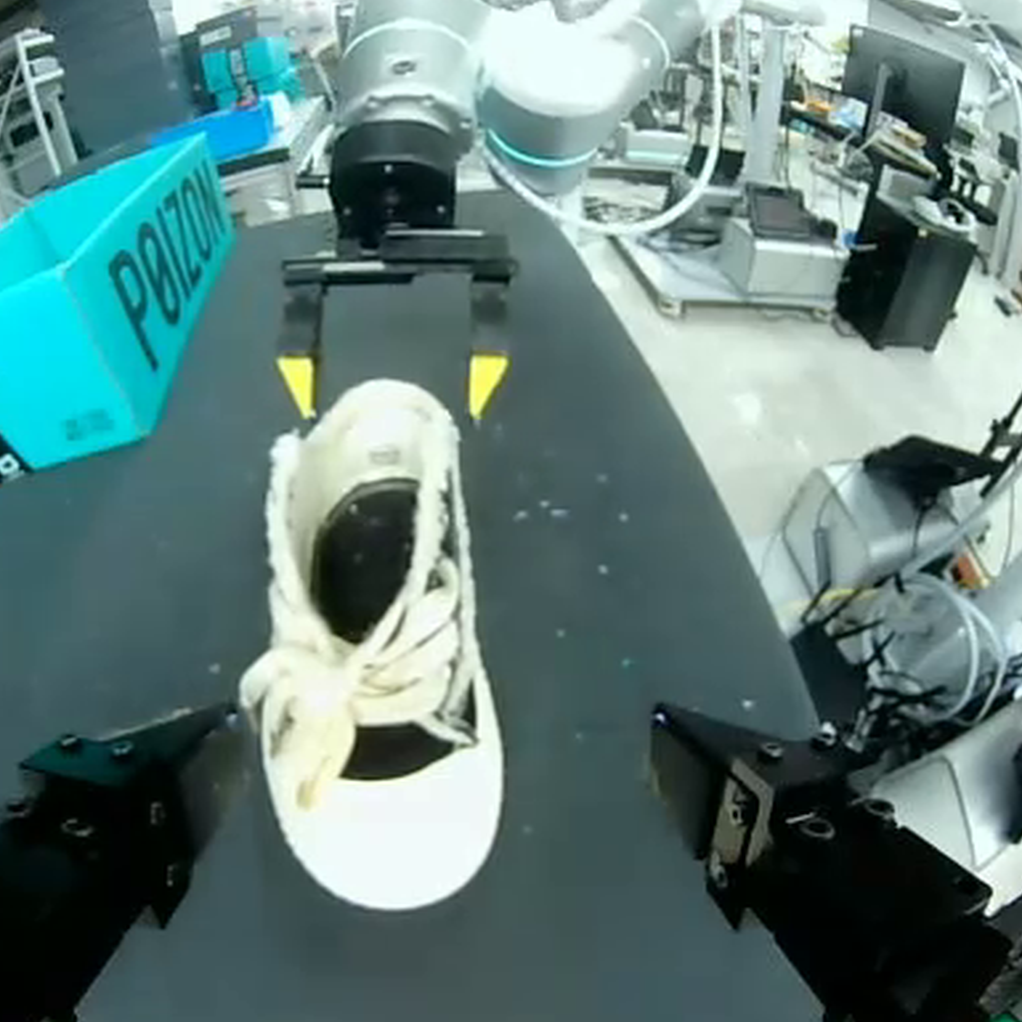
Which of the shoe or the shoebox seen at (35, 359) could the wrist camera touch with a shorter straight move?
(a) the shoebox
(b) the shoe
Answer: b
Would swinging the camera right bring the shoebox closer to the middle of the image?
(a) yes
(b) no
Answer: b
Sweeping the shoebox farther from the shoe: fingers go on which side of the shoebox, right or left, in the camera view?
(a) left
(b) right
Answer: b
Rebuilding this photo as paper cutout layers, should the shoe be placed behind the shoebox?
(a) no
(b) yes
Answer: a
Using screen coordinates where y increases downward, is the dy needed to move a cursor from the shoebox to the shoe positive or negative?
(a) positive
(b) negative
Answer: a
